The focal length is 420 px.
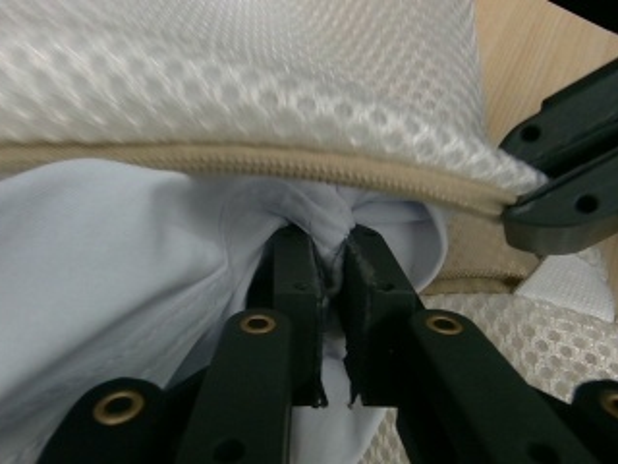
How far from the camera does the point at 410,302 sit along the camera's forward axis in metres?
0.076

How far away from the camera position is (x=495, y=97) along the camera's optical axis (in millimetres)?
211

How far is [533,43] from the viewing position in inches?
9.28

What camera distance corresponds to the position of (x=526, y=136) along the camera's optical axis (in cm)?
7.9

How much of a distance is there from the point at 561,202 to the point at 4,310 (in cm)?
9.1

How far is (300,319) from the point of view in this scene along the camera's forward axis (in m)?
0.074

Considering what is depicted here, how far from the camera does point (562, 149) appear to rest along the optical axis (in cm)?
7.4

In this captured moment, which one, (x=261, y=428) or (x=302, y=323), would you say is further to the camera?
(x=302, y=323)

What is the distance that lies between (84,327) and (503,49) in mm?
243

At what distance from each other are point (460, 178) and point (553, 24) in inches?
9.38

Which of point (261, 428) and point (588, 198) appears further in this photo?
point (588, 198)

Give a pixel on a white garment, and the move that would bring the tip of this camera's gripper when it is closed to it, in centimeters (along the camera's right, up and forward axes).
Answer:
(53, 298), offset (-4.5, -0.3, -4.8)

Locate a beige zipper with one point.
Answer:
[217,161]

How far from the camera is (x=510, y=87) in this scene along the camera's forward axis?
216mm

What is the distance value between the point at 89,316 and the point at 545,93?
0.233 m

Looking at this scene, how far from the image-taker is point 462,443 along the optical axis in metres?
0.049

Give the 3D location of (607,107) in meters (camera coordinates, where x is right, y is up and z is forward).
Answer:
(0.049, 0.020, 0.070)

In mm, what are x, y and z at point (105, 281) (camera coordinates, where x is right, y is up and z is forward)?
(-34, -8, 69)
